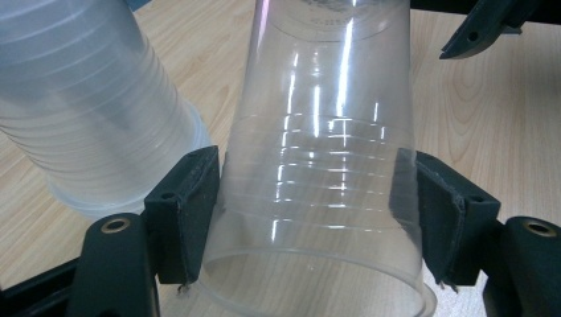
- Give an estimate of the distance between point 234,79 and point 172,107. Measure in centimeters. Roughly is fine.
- Looks like 20 centimeters.
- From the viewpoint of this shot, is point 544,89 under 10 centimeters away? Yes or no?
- No.
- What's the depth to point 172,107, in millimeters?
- Roughly 118 millimeters.
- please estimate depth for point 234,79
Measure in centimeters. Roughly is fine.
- 31 centimeters, roughly.
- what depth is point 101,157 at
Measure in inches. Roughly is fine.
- Depth: 4 inches.
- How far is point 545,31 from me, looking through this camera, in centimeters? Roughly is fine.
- I'd estimate 31 centimeters.
